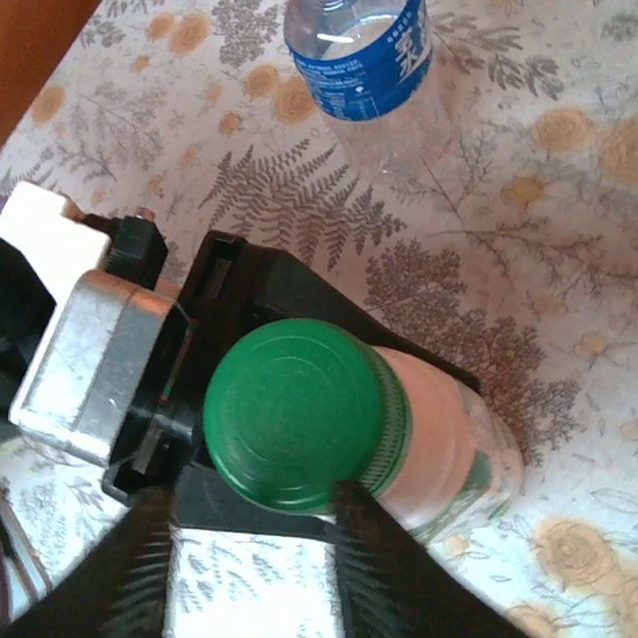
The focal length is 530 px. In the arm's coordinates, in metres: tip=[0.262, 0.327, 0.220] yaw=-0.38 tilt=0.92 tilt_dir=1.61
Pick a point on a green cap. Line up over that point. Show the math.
Green cap: at (301, 416)
Spot straight below the gripper: (266, 510)
Offset right in the image: about 0.009 m
Offset up in the image: about 0.016 m
Image right, in the arm's axes = (cos(yaw), sin(yaw)) = (cos(-0.38), sin(-0.38)) = (0.929, -0.371)
Image up, in the arm's axes = (-sin(yaw), cos(yaw)) = (0.371, 0.929)
Move = offset right * image right + offset up * image up = 0.009 * (0.929, -0.371) + 0.016 * (0.371, 0.929) = (0.014, 0.012) m
Goal = tip + move = (0.262, 0.327) + (0.014, 0.012) = (0.276, 0.339) m
Length of the move = sqrt(0.014^2 + 0.012^2) = 0.018 m
Lined up before moving (within 0.02 m)? 0.018 < 0.02, so yes
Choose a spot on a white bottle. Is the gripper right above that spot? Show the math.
White bottle: at (451, 450)
Spot straight below the gripper: (266, 510)
Offset right in the image: about 0.029 m
Offset up in the image: about 0.013 m
Image right, in the arm's axes = (cos(yaw), sin(yaw)) = (cos(-0.38), sin(-0.38)) = (0.929, -0.371)
Image up, in the arm's axes = (-sin(yaw), cos(yaw)) = (0.371, 0.929)
Move = offset right * image right + offset up * image up = 0.029 * (0.929, -0.371) + 0.013 * (0.371, 0.929) = (0.032, 0.001) m
Goal = tip + move = (0.262, 0.327) + (0.032, 0.001) = (0.294, 0.328) m
Length of the move = sqrt(0.032^2 + 0.001^2) = 0.032 m
Lined up (within 0.02 m)? 0.032 >= 0.02, so no
